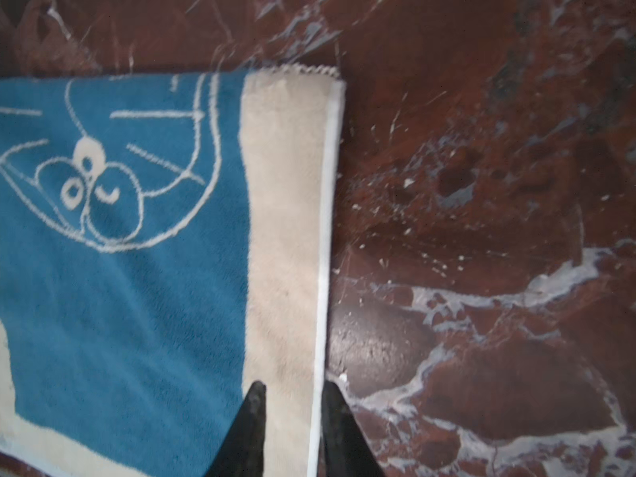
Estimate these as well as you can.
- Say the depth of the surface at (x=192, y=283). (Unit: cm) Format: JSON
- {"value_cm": 17.9}
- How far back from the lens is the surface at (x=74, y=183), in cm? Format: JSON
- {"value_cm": 18.7}
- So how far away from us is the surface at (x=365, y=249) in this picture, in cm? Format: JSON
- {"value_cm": 16.2}
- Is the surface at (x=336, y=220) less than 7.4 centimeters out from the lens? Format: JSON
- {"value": false}
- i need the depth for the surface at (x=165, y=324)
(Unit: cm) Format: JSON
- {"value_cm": 18.5}
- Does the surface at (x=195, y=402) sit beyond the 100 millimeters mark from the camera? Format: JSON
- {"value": true}
